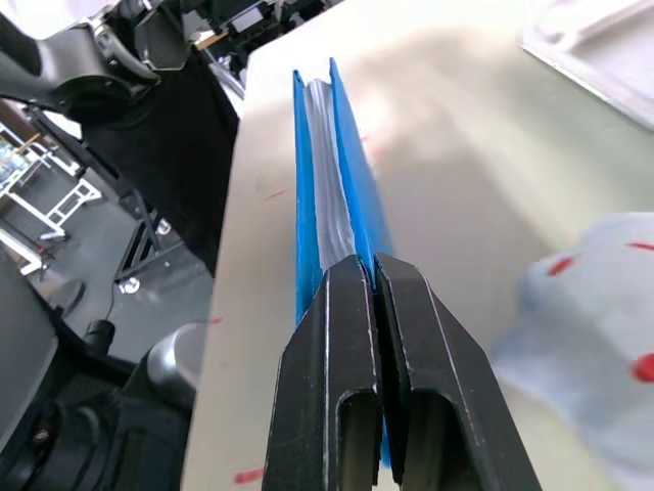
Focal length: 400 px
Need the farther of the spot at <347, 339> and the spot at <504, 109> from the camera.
spot at <504, 109>
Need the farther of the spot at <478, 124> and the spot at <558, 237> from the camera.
spot at <478, 124>
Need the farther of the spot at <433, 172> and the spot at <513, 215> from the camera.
spot at <433, 172>
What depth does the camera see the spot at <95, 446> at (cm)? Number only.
28.4
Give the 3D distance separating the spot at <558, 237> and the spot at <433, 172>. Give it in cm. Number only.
8.7
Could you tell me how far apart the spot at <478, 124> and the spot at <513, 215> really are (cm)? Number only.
8.6
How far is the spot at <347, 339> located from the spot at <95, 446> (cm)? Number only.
31.0
